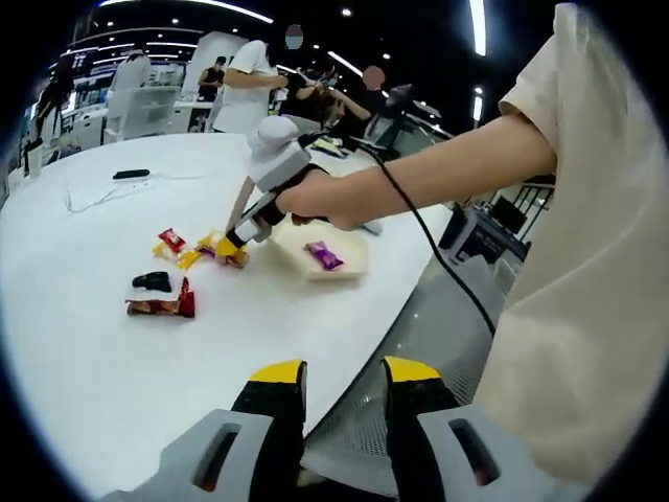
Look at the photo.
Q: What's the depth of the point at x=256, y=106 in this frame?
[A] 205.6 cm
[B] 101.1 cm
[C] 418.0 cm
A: [B] 101.1 cm
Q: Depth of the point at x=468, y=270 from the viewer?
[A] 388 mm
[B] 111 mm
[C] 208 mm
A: [A] 388 mm
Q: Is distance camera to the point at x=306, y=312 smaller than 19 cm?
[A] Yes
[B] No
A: [B] No
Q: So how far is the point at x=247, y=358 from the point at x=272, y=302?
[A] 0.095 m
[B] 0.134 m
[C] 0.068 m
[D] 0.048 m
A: [A] 0.095 m
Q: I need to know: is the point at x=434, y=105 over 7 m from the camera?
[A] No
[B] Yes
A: [A] No
